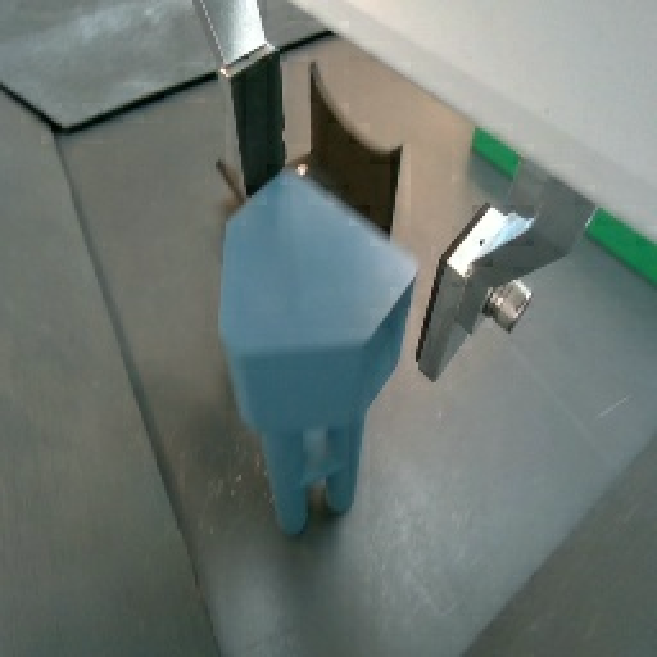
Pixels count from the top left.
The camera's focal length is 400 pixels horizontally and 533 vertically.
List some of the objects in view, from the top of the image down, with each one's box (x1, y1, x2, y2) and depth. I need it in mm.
brown curved part: [308, 64, 403, 234], 341 mm
green strip: [472, 128, 657, 285], 337 mm
blue plastic block: [221, 172, 416, 534], 128 mm

